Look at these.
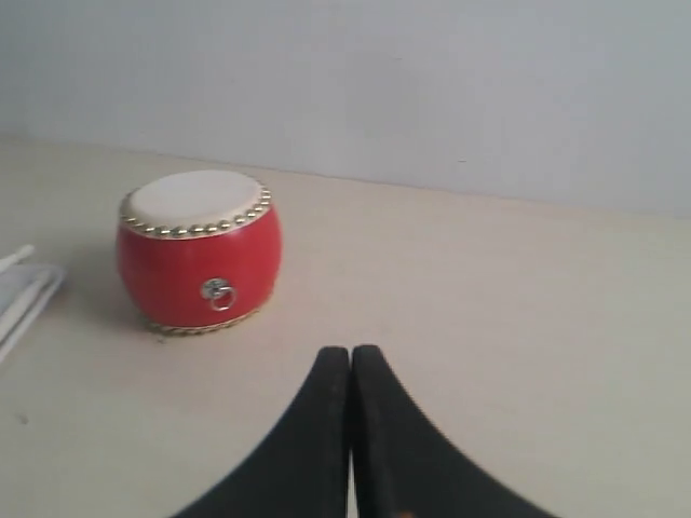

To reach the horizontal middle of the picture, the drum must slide right.
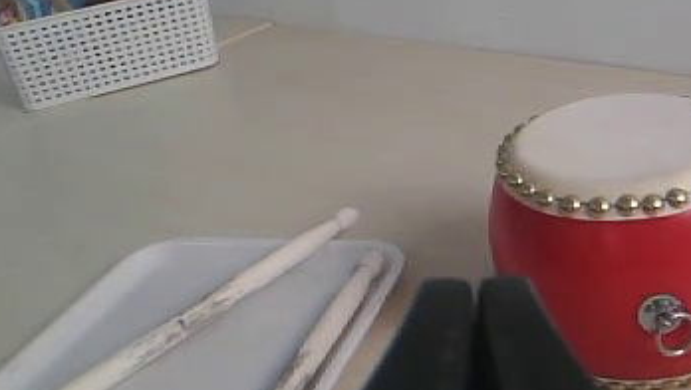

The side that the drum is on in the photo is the right.
